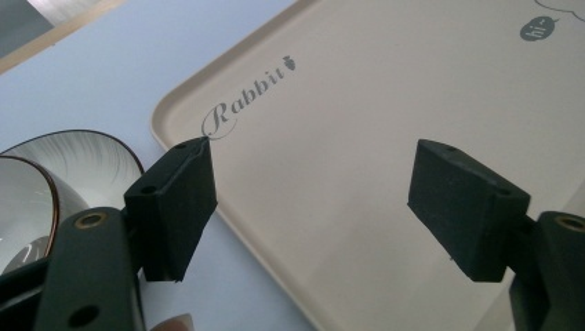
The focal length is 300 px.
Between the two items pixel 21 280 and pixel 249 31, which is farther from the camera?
pixel 249 31

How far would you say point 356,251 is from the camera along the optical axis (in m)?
0.17

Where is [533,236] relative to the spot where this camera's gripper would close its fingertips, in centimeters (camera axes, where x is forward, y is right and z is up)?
(-3.9, 5.1, -2.1)

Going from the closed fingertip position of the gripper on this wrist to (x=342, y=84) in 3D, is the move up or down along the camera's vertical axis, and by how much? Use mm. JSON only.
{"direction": "up", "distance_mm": 58}

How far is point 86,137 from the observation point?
0.21 m

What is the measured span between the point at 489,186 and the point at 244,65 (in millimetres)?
233

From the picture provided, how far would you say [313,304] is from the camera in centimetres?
15.6

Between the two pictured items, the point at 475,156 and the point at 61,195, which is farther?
the point at 475,156

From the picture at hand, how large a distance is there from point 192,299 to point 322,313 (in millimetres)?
75

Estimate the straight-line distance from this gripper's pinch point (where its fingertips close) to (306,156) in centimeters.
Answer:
9.7

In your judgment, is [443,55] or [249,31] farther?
[249,31]

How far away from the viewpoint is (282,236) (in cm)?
17.9

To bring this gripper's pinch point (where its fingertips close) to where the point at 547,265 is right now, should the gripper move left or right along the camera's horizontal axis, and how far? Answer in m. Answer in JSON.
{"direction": "right", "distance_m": 0.047}

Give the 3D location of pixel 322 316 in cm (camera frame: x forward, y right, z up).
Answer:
(15.2, 1.5, -7.7)

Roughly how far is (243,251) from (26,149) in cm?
18.4

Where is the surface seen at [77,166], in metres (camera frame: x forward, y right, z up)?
(0.220, -0.159, 0.000)

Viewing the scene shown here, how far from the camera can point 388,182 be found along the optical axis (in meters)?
0.18

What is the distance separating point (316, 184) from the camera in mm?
192

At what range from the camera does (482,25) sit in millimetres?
238

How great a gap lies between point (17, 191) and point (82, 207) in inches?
1.76

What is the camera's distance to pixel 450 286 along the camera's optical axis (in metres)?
0.15

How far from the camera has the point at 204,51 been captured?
11.65 inches

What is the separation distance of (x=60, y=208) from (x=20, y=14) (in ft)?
5.95

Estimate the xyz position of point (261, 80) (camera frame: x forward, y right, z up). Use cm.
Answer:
(25.3, -2.6, 7.2)

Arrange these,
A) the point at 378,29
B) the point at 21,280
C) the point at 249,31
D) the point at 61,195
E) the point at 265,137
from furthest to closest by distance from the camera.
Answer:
1. the point at 249,31
2. the point at 378,29
3. the point at 265,137
4. the point at 61,195
5. the point at 21,280

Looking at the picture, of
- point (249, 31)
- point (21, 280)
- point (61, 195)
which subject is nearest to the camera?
point (21, 280)

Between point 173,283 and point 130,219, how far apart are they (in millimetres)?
122
